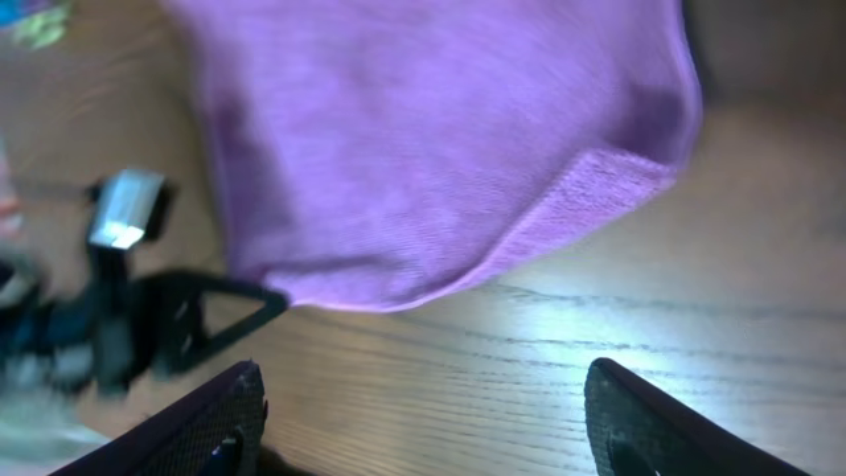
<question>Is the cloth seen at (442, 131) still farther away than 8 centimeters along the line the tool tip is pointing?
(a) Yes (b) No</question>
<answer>a</answer>
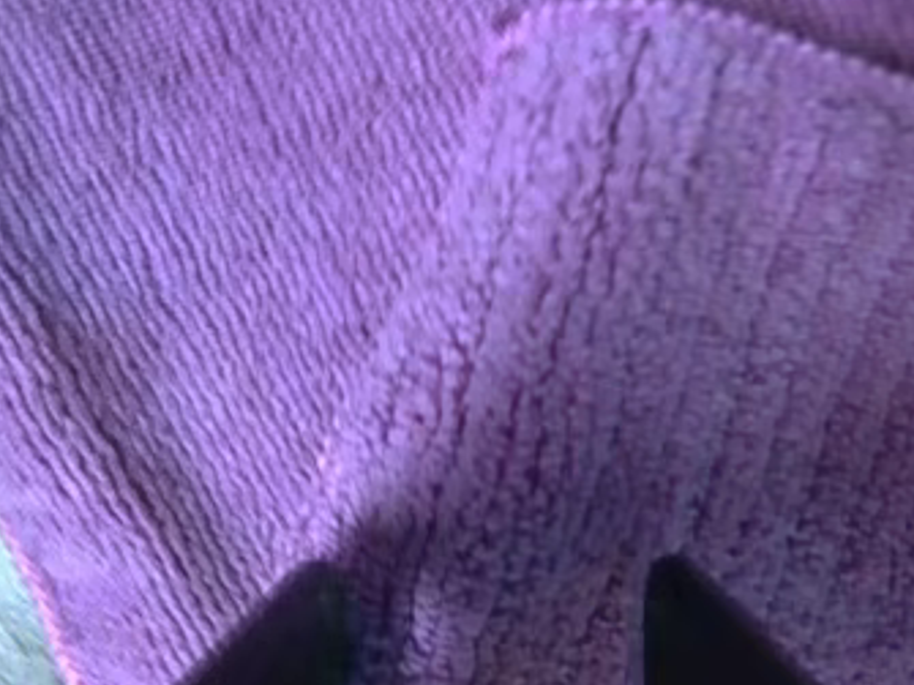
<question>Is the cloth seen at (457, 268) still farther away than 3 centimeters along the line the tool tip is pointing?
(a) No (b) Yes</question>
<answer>a</answer>
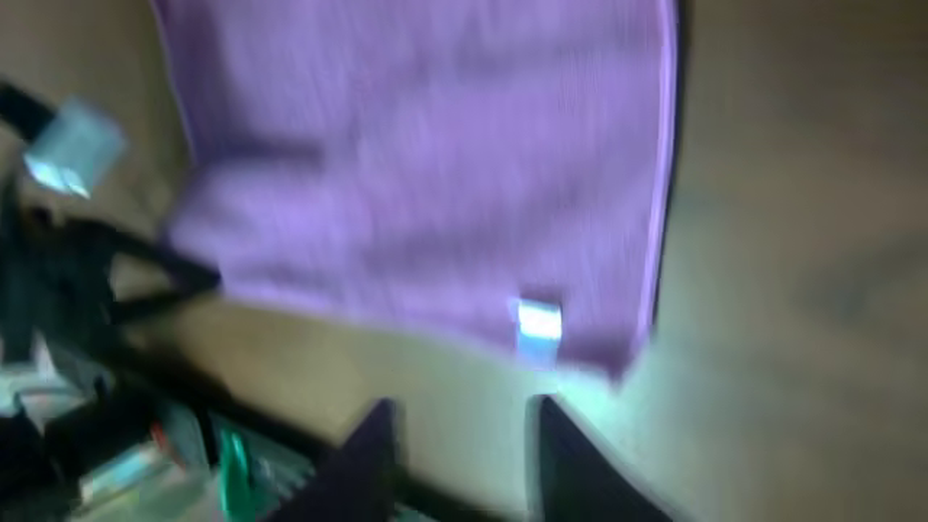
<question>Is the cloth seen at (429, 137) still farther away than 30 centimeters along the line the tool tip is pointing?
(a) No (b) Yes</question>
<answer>a</answer>
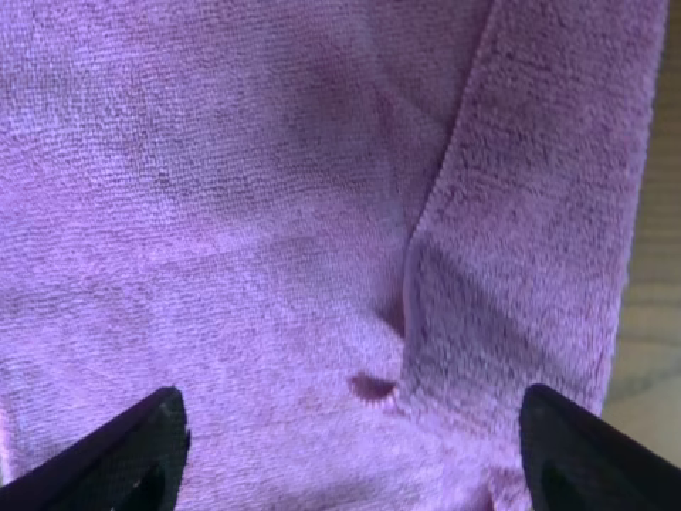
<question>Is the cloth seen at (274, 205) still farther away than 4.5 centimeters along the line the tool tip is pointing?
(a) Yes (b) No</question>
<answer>a</answer>
